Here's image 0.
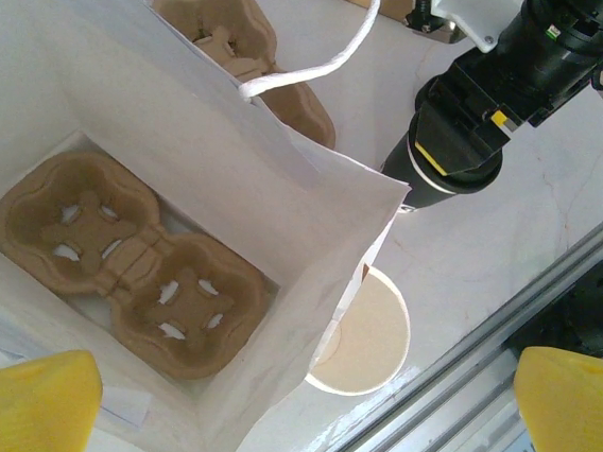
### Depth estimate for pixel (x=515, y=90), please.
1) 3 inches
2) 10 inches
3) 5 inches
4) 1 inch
2)

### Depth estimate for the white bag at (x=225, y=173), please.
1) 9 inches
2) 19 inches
1)

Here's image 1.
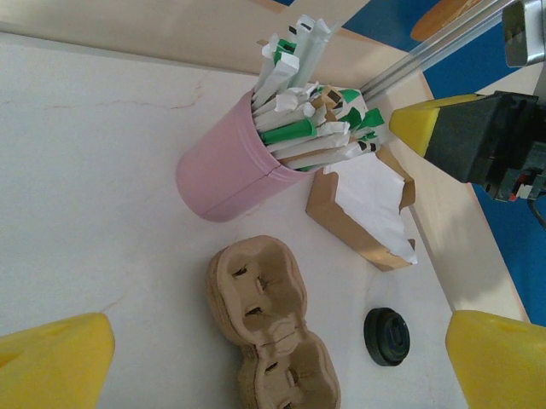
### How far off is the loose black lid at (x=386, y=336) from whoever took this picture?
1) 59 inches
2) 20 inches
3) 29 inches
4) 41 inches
2)

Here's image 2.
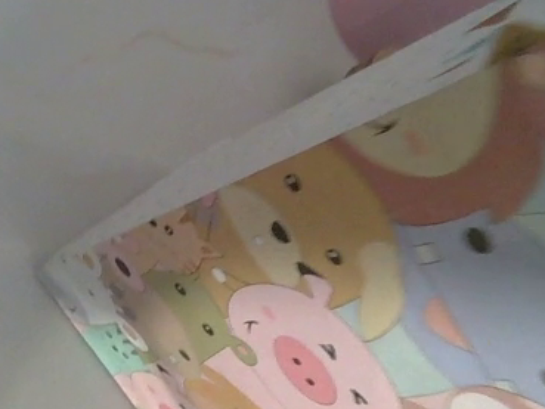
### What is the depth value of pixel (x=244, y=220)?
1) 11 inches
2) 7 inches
2)

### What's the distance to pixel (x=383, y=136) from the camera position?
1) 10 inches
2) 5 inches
2)

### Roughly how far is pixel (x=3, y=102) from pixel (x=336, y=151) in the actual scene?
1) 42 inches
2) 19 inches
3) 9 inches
3)

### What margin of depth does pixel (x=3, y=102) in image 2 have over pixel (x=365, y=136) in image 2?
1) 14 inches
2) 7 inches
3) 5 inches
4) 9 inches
2)

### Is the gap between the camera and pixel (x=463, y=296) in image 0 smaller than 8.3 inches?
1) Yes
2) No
2)

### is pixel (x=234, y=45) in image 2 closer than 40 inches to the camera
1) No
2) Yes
2)

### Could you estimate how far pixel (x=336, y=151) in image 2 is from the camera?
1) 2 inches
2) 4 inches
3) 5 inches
3)

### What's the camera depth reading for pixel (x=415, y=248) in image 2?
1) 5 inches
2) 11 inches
1)

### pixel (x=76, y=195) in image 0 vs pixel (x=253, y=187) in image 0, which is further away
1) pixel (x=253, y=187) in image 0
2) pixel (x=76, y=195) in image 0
2)

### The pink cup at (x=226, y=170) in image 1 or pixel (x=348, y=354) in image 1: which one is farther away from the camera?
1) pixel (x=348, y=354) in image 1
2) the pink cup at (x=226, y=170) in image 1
1)

